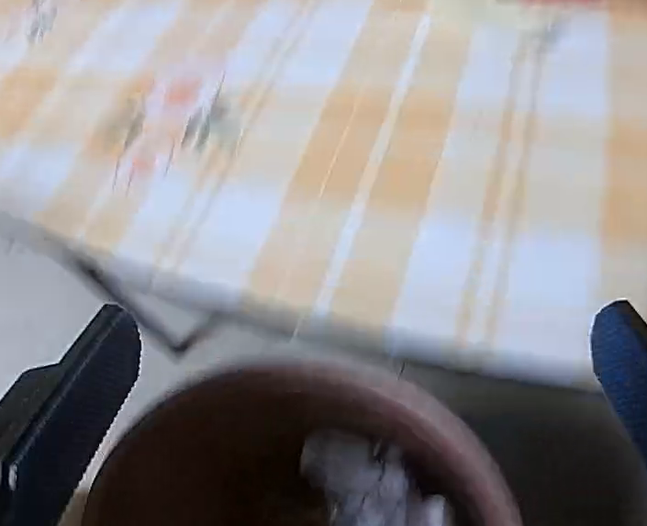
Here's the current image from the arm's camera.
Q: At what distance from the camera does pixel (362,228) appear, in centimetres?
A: 18.1
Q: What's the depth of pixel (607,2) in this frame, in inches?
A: 7.9
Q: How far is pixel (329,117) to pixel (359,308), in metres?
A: 0.078
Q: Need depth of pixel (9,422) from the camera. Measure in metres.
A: 0.076
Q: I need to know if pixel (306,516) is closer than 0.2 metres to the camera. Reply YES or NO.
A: NO
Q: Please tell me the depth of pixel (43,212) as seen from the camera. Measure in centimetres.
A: 22.3
